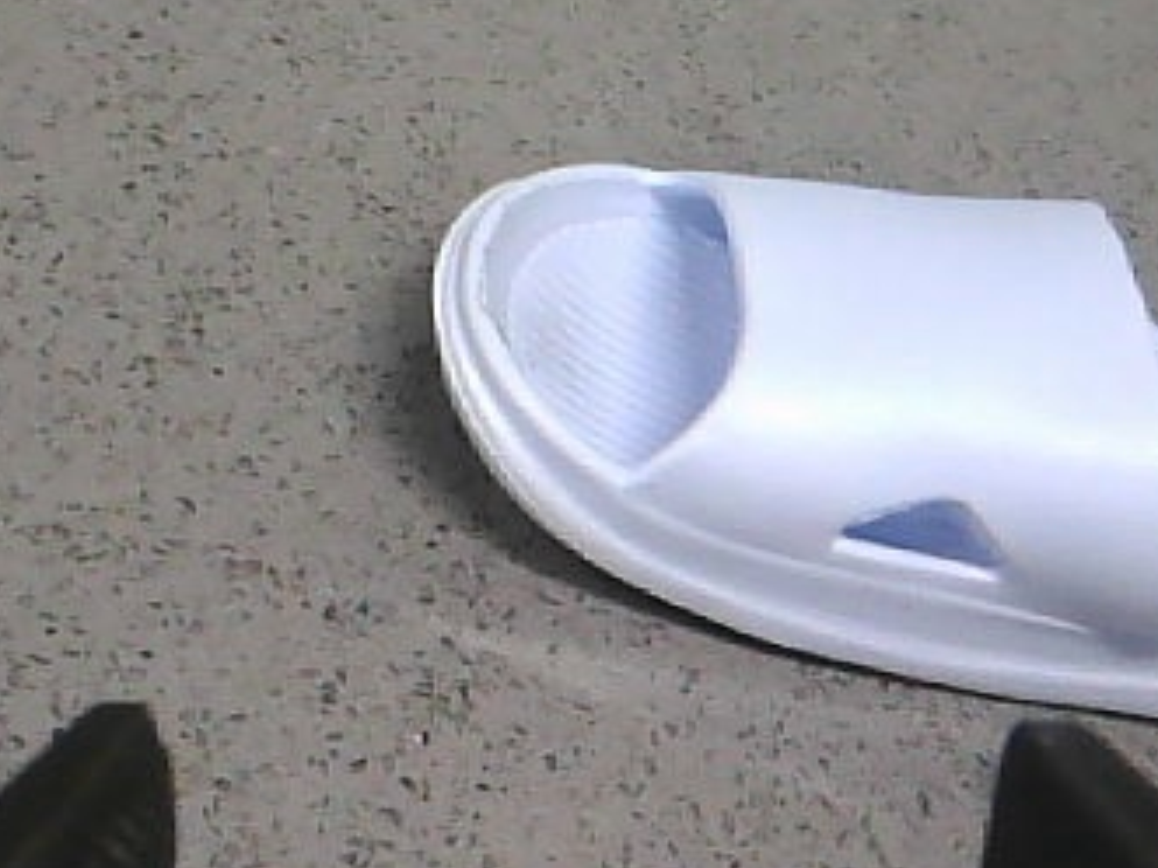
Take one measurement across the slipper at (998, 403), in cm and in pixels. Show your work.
True size ≈ 9.1 cm
Endpoints: (959, 682), (1028, 200)
Size in the image = sqrt((1028 - 959)^2 + (682 - 200)^2) = 487 px
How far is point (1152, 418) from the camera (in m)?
0.29
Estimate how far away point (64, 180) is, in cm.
30.7
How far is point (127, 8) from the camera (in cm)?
34.3
